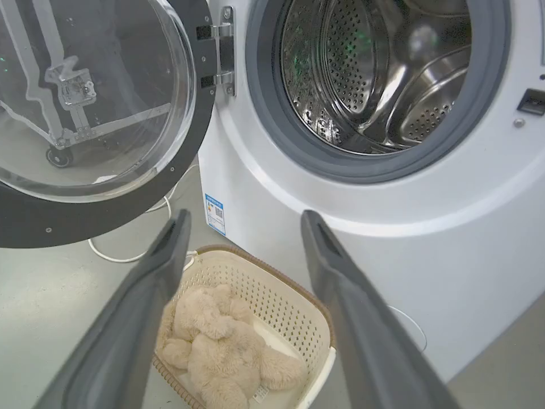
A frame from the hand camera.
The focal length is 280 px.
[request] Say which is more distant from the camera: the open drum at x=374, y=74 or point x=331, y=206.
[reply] The open drum at x=374, y=74
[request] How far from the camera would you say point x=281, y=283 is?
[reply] 0.503 m
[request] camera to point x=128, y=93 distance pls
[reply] 0.391 m
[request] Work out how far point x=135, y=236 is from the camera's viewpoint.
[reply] 0.763 m
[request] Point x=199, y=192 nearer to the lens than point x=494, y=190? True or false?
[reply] False
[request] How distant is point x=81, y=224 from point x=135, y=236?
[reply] 0.398 m
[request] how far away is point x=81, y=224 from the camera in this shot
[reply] 0.385 m
